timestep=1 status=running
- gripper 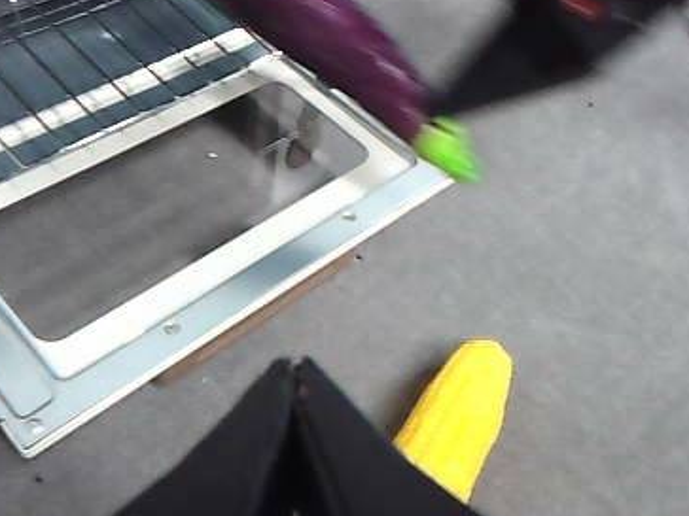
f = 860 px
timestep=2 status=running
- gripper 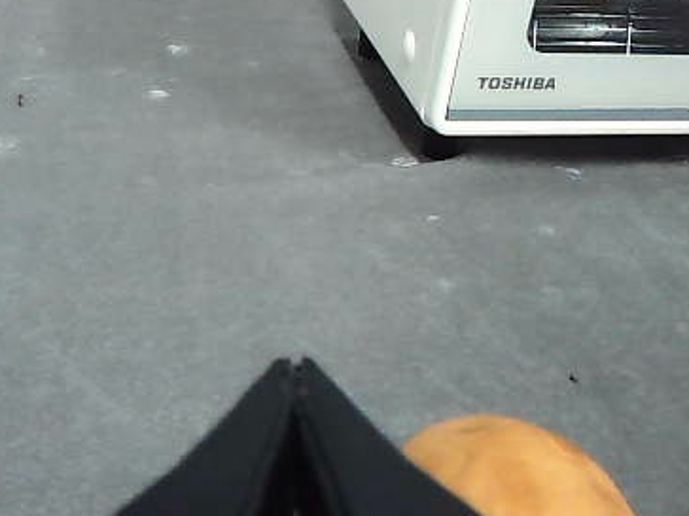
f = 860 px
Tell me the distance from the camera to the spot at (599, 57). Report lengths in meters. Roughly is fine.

Roughly 0.43 metres.

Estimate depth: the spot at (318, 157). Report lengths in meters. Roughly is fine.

Roughly 0.45 metres.

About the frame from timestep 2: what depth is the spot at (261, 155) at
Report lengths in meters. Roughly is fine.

Roughly 0.45 metres.

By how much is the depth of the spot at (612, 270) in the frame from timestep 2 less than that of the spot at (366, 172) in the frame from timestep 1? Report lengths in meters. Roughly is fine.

0.10 metres.

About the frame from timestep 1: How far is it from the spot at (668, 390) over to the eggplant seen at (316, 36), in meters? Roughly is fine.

Roughly 0.29 metres.

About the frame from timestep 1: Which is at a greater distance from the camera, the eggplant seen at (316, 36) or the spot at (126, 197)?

The spot at (126, 197).

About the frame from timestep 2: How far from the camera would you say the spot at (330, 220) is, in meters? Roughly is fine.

Roughly 0.40 metres.

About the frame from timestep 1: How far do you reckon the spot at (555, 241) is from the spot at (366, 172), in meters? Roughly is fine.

Roughly 0.14 metres.

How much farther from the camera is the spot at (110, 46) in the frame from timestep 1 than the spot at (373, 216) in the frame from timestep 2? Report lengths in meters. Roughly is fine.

0.14 metres.

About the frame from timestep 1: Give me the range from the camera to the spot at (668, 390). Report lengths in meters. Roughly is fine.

Roughly 0.50 metres.

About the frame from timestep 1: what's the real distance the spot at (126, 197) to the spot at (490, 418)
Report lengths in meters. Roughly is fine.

Roughly 0.25 metres.

